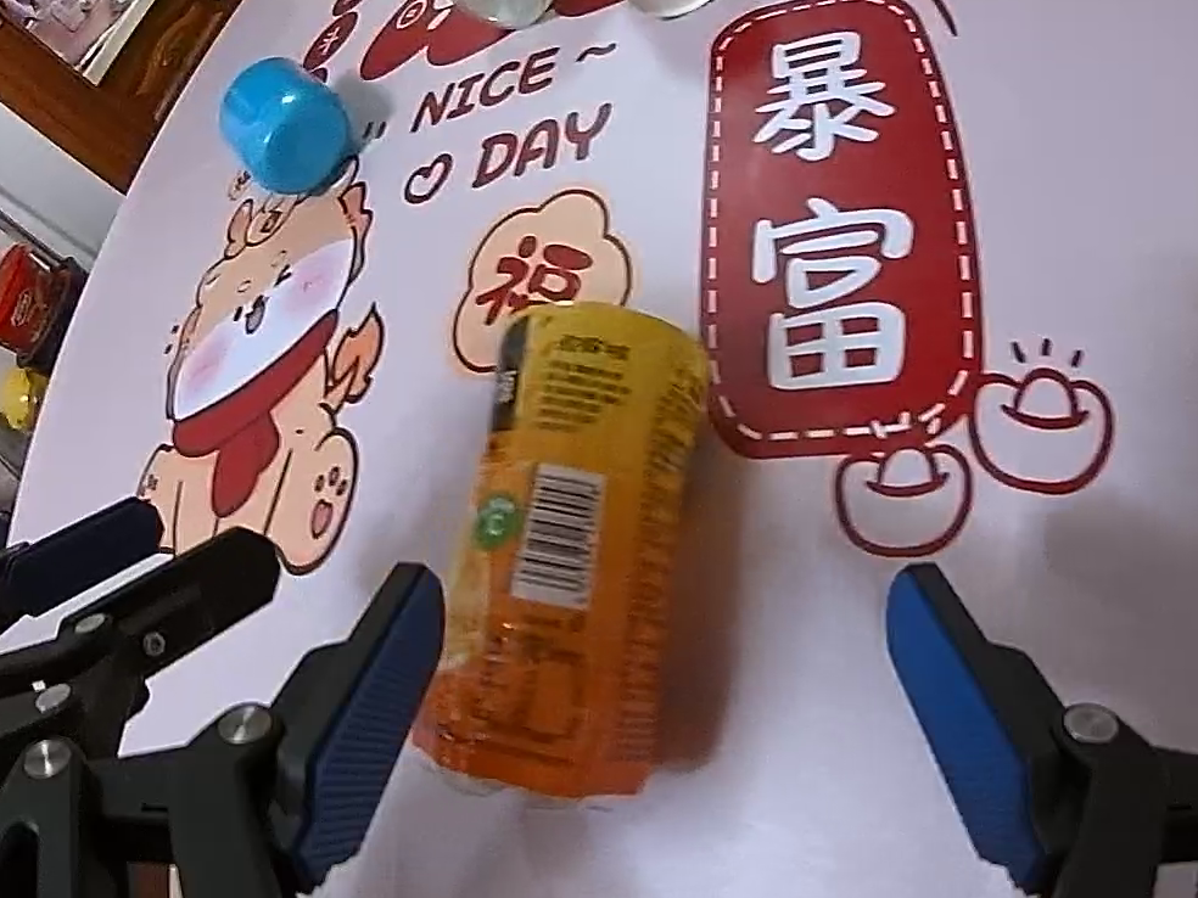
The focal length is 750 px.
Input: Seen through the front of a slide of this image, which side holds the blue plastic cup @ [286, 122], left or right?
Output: left
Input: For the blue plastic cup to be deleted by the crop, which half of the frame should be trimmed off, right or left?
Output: left
